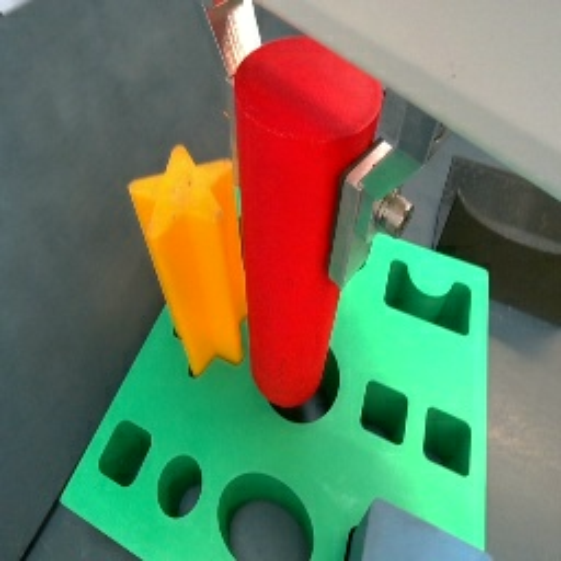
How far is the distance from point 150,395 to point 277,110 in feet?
0.58

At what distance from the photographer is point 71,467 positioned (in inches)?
9.74

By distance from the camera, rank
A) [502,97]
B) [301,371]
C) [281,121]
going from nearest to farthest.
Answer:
1. [502,97]
2. [281,121]
3. [301,371]

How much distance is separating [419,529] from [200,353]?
143 millimetres

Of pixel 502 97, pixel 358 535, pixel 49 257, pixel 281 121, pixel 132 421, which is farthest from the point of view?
pixel 49 257

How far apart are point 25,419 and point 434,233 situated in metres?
0.38

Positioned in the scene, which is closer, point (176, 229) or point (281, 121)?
point (281, 121)

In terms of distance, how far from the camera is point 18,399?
23.0 centimetres

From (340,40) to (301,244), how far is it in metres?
0.07

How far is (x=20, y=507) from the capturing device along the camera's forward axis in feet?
0.74

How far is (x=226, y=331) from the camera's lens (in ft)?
0.73

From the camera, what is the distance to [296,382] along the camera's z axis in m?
0.20

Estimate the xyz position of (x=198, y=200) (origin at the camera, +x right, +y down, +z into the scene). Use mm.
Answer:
(-37, -30, 168)

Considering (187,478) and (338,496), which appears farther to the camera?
(187,478)

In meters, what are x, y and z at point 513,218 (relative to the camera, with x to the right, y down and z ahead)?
(0.248, -0.050, 0.351)

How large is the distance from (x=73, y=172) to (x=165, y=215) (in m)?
0.16

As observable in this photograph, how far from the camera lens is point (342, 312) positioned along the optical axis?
256 millimetres

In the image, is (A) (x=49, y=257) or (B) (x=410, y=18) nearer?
(B) (x=410, y=18)

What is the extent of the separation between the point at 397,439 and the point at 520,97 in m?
0.20

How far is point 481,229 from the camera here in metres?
0.28

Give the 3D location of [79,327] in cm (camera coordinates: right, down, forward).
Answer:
(-14.9, 2.6, 26.1)

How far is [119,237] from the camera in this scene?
0.29 m

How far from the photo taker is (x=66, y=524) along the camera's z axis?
0.24 meters
